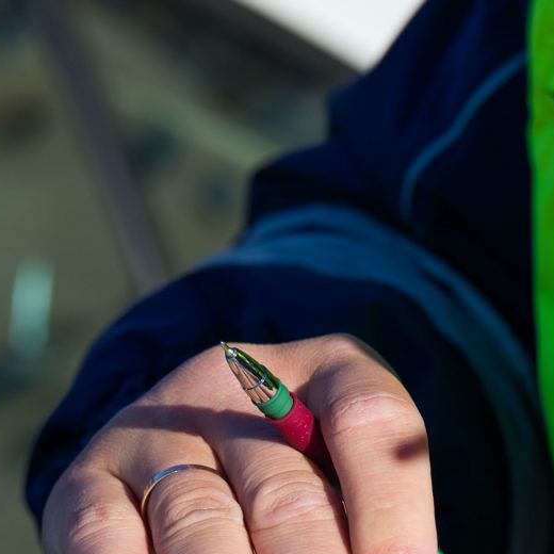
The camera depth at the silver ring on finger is 48.1cm.
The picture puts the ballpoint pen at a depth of 48.8cm.
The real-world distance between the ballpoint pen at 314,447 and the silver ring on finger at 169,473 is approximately 3.8cm.
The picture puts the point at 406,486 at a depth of 46.0cm.
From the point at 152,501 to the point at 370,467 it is 5.7cm.
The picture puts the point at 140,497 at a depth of 48.9cm.
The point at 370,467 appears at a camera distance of 46.3cm.
